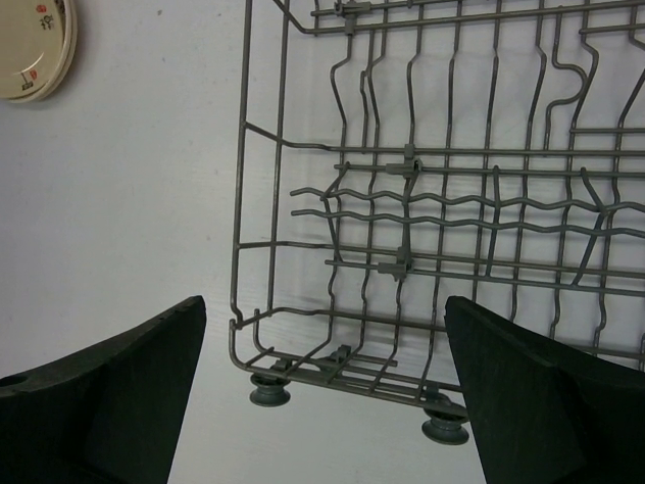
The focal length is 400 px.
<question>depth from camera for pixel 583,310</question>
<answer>11.3 in</answer>
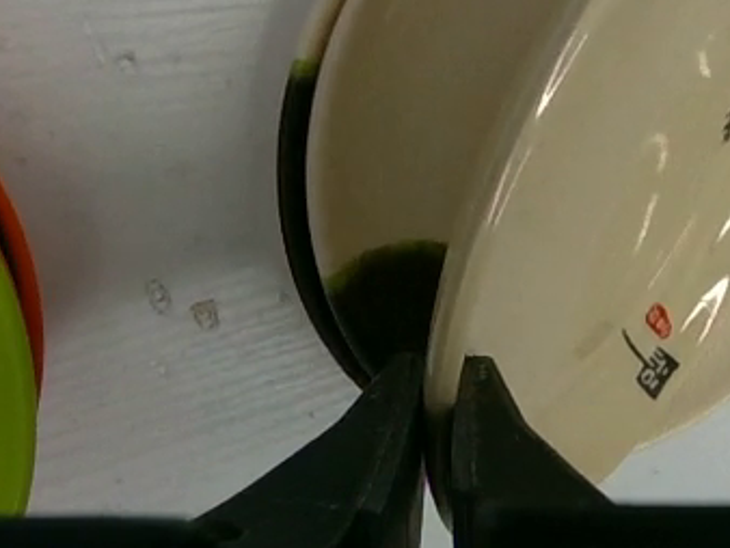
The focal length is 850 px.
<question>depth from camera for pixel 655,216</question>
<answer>8.3 in</answer>
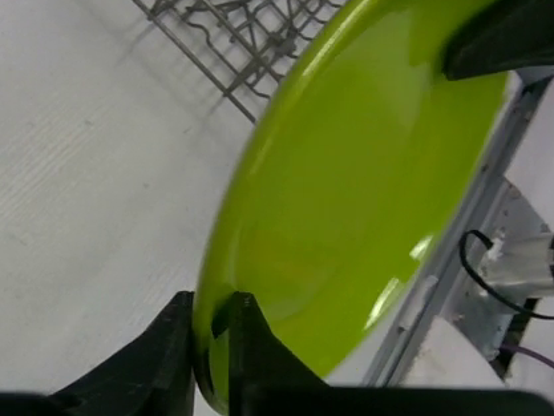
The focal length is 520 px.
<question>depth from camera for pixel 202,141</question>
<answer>17.2 in</answer>
